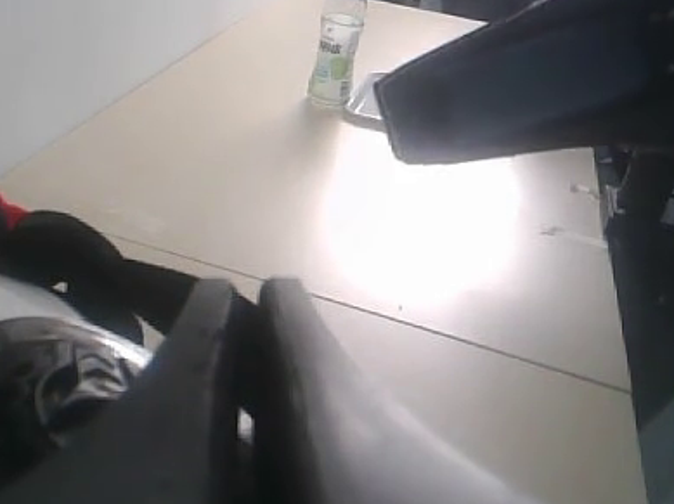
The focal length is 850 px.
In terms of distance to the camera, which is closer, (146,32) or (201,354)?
(201,354)

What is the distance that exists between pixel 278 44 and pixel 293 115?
22.0cm

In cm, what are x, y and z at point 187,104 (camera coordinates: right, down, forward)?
(-14.7, -14.5, 82.8)

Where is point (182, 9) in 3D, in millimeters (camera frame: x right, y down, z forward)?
(-160, -252, 858)

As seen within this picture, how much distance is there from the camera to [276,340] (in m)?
0.101

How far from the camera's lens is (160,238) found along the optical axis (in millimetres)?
613

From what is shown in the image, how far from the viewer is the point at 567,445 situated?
1.717ft

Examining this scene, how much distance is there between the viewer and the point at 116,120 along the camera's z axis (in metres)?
0.766

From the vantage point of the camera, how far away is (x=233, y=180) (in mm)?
709

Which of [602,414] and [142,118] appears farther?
[142,118]

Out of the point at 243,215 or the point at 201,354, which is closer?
the point at 201,354

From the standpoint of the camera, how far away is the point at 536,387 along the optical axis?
0.562 m

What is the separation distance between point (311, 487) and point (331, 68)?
0.839 meters

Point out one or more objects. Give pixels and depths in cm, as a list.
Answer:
- green label [338, 40]: 87.0 cm

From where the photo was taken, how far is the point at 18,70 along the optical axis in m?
0.597

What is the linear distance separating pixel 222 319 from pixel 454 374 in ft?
1.530

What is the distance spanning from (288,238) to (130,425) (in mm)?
571

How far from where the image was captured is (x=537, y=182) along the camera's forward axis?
32.03 inches
